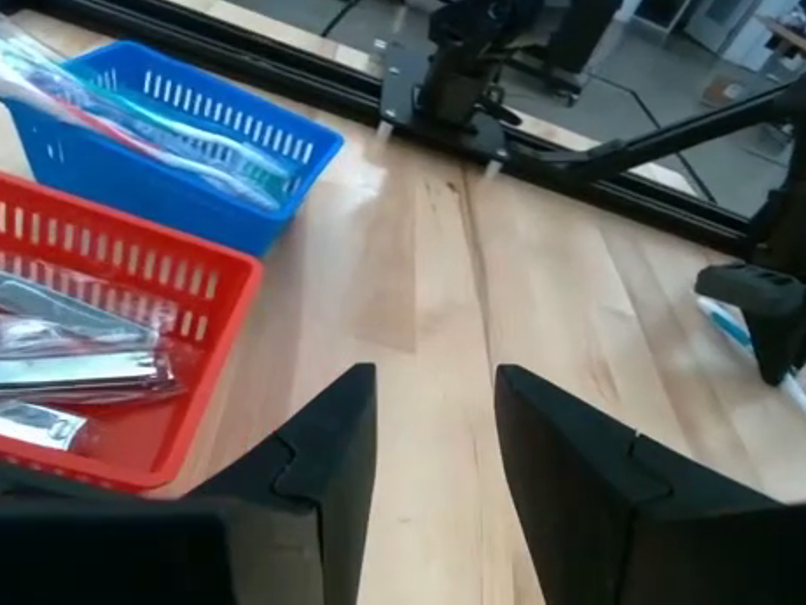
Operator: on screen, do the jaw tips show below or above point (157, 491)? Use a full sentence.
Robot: The jaw tips appear above point (157, 491) in the shot.
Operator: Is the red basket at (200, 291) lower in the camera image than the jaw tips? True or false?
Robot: False.
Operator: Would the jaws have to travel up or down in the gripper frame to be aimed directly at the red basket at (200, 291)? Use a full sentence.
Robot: In the end effector's frame, the vertical direction toward the red basket at (200, 291) is down.
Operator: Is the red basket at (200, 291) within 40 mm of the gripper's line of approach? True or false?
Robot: False
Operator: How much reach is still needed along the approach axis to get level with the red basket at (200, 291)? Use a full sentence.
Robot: The forward distance from the fingertips along the approach axis to the red basket at (200, 291) is 139 mm.
